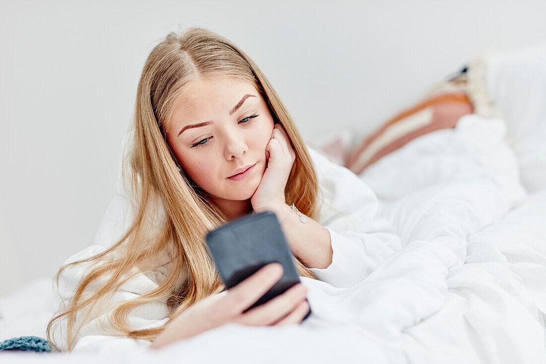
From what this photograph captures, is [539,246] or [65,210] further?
[65,210]

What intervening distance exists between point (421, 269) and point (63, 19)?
1659 mm

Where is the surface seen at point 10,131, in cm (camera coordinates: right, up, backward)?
(-102, 20, -172)

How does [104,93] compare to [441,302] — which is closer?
[441,302]

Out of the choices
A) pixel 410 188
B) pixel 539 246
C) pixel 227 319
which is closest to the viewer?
pixel 227 319

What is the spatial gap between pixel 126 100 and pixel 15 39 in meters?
0.45

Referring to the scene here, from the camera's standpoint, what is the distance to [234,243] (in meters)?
0.55

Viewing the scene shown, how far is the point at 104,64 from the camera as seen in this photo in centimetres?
177

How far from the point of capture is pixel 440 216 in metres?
0.93

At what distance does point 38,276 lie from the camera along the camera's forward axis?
1911 mm

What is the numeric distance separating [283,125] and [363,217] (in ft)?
0.93

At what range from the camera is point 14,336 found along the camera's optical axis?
2.91 ft

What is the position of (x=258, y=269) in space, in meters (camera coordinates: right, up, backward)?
(-0.02, -0.11, -0.57)

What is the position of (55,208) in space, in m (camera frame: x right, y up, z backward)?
(-0.90, -0.11, -1.83)

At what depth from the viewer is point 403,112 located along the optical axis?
1573 mm

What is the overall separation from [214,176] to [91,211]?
1247 millimetres

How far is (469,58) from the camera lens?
1725 mm

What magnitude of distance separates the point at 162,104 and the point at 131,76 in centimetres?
107

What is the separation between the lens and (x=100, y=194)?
1877 millimetres

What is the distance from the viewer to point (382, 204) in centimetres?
126

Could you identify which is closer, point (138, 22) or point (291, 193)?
point (291, 193)

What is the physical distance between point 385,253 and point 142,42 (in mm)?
1355

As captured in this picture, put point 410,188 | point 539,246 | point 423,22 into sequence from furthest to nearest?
point 423,22
point 410,188
point 539,246
